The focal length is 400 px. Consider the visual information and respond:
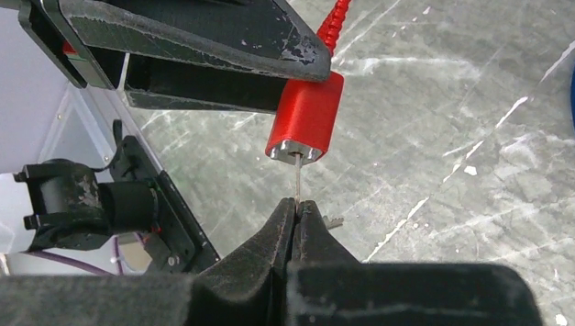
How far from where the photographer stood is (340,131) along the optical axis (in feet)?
1.16

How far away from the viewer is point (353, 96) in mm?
345

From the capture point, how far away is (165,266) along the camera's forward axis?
0.49m

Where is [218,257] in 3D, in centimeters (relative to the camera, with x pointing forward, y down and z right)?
(45.2, 10.5, -7.6)

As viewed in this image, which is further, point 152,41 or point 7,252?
point 7,252

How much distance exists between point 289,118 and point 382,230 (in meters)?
0.21

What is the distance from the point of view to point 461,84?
28.8cm

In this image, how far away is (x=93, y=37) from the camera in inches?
4.93

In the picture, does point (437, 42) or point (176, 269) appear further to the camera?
point (176, 269)

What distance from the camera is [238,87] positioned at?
170 mm

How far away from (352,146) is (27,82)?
546 mm

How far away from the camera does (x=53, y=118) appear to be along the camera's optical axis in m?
0.70

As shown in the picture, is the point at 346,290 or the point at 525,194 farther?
the point at 525,194

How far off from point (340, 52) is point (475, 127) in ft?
0.45

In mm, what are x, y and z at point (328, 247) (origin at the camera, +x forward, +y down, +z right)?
(95, 20, 10)

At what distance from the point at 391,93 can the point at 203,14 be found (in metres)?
0.22

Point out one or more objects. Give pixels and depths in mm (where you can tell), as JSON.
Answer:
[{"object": "red lock", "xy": [306, 118], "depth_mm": 140}, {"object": "thin metal key", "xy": [298, 180]}]

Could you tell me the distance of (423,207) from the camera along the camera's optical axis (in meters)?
0.31
